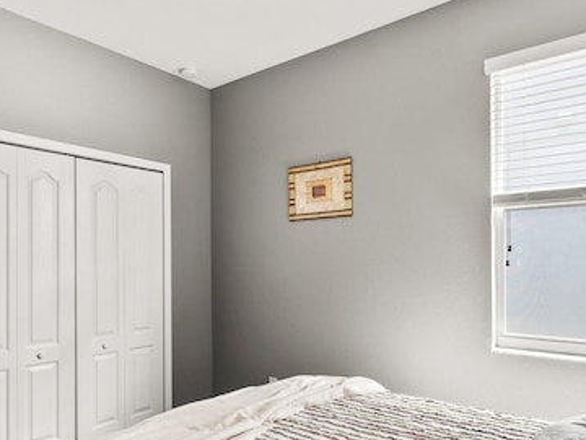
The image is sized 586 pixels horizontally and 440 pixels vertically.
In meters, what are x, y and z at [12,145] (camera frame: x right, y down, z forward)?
(-1.64, -0.43, 2.79)

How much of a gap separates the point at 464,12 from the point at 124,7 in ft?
6.29

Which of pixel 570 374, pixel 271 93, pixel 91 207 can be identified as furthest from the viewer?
pixel 271 93

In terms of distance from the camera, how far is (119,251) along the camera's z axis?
3397 mm

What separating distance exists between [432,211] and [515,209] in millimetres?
425

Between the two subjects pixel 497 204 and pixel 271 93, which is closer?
pixel 497 204

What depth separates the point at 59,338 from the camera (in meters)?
2.96

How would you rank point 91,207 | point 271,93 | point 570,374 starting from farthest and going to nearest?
point 271,93 > point 91,207 > point 570,374

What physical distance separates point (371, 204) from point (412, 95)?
0.69 metres

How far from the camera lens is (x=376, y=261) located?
10.8ft

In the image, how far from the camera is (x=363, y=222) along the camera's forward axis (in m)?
3.38

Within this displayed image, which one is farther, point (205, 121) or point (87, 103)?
point (205, 121)

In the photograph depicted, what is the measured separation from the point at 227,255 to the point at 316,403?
6.30ft

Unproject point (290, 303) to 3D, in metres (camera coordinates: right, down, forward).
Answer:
(-0.03, 0.62, 3.69)

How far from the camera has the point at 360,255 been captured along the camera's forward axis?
338cm

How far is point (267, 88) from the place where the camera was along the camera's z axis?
12.9ft

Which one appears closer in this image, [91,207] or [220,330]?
[91,207]

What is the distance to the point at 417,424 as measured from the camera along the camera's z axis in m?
2.11

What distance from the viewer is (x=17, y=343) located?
8.92 feet

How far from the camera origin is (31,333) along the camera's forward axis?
9.21 feet

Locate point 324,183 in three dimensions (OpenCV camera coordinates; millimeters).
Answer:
(199, -242, 3561)

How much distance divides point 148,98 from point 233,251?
1338mm

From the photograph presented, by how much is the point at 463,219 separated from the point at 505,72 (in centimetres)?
79
